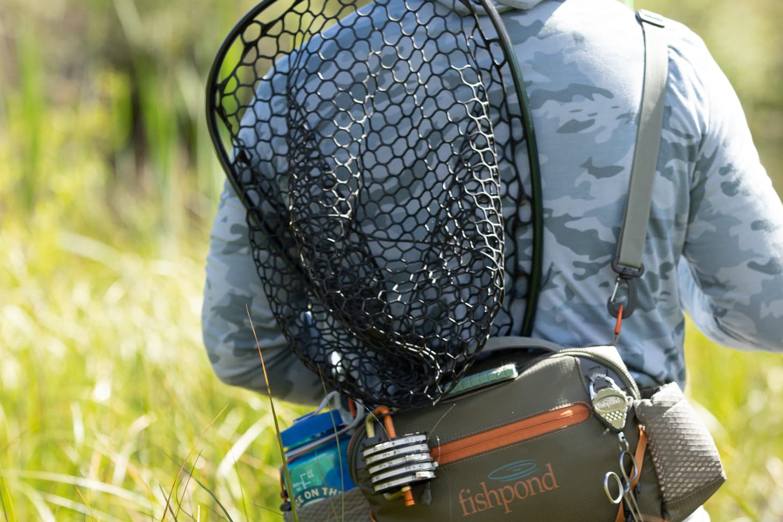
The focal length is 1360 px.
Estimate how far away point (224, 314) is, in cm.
143.1
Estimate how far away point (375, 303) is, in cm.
128.9
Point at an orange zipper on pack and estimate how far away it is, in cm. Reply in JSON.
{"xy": [511, 433], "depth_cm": 126.0}
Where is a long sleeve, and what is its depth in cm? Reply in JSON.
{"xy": [740, 234], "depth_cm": 130.7}
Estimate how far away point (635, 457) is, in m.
1.264
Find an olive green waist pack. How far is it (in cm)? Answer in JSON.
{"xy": [509, 483], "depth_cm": 125.8}
